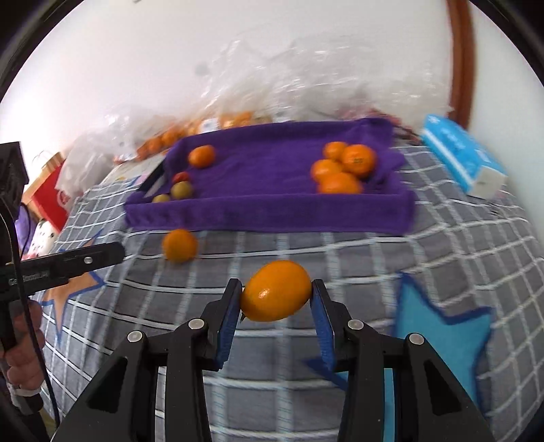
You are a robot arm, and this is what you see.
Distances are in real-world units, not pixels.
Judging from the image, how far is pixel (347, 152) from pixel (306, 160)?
Approximately 68mm.
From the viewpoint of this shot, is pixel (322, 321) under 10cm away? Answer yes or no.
yes
